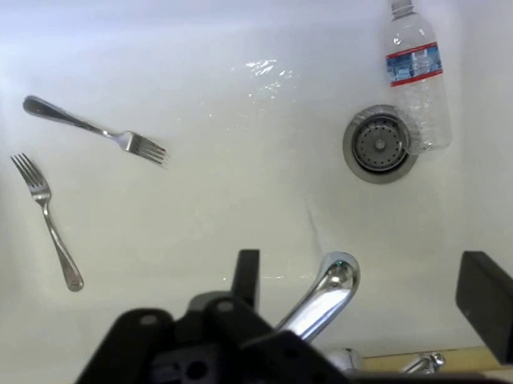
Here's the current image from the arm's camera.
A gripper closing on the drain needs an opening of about 9.9 centimetres.
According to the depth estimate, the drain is 65.2 centimetres from the camera.
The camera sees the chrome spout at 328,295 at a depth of 31.0 centimetres.
